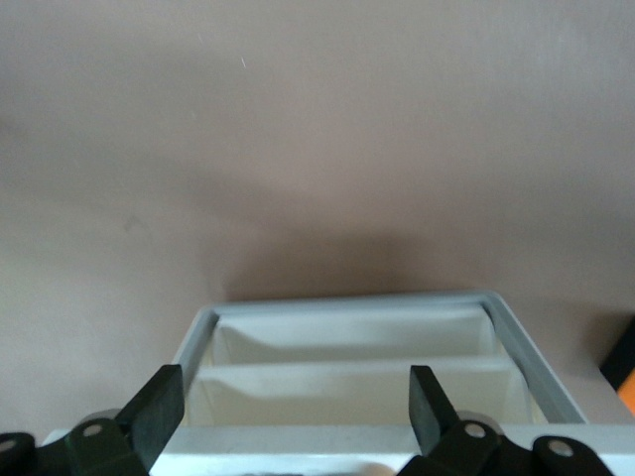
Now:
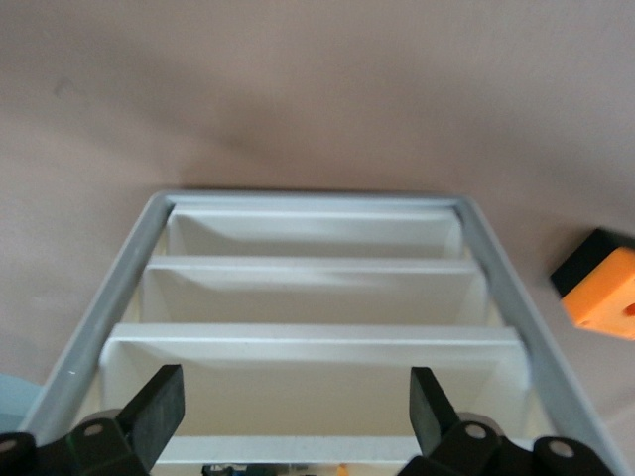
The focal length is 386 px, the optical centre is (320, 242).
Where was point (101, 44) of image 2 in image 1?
[164, 189]
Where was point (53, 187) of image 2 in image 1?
[115, 307]
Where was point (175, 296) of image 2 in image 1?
[220, 405]
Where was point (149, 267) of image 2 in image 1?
[197, 378]
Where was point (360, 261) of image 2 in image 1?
[394, 363]
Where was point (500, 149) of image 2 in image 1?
[517, 246]
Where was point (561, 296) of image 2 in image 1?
[614, 389]
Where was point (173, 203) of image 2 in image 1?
[218, 316]
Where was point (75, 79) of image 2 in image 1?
[142, 217]
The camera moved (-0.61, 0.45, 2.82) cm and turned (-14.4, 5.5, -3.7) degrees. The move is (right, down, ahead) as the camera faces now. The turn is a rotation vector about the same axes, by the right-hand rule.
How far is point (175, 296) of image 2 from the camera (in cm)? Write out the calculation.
In image 1: (220, 405)
Lens distortion: small
Without the rotation = (220, 405) rotated by (14.4, -5.5, 3.7) degrees = (181, 295)
Disparity in x = 181 - 175 = 6 px, too small to triangulate
Depth by eye: about 29.9 cm
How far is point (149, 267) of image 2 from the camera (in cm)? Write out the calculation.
In image 1: (197, 378)
Lens distortion: small
Without the rotation = (197, 378) rotated by (14.4, -5.5, 3.7) degrees = (157, 270)
Disparity in x = 157 - 149 = 8 px, too small to triangulate
Depth by eye: about 28.0 cm
